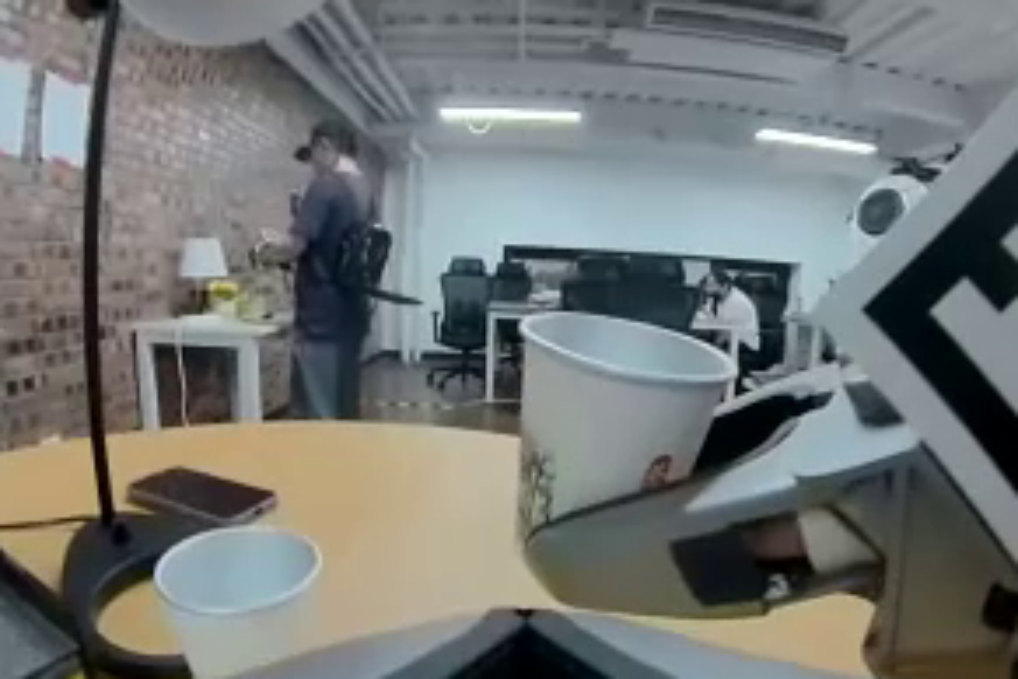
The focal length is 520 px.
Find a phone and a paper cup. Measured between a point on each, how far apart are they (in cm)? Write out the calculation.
Phone: pixel (187, 495), depth ≈ 43.5 cm
Paper cup: pixel (624, 400), depth ≈ 14.8 cm
Difference in the image plane ≈ 35.6 cm
Depth difference = 43.5 − 14.8 = 28.7 cm
Total distance = √(difference in the image plane² + depth difference²) = √(35.6² + 28.7²) = 45.7 cm
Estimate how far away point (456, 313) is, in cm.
445.4
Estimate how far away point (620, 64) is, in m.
3.599
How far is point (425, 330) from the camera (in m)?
4.998
